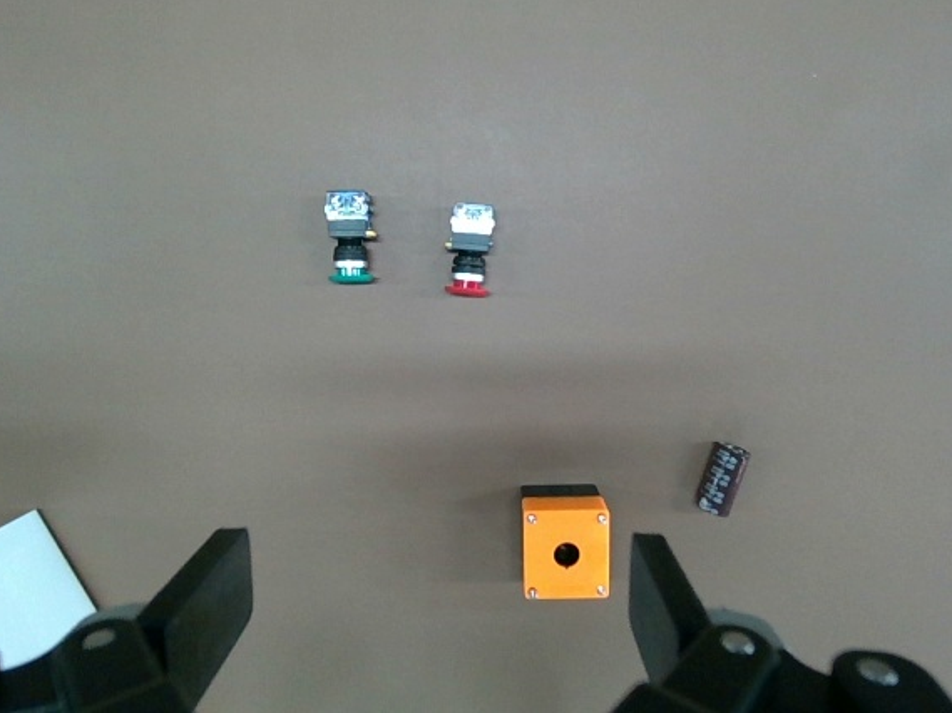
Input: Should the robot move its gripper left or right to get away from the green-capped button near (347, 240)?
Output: Right
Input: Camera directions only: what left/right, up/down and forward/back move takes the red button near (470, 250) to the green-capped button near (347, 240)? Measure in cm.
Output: Left: 10.7 centimetres; up: 0.9 centimetres; forward: 0.4 centimetres
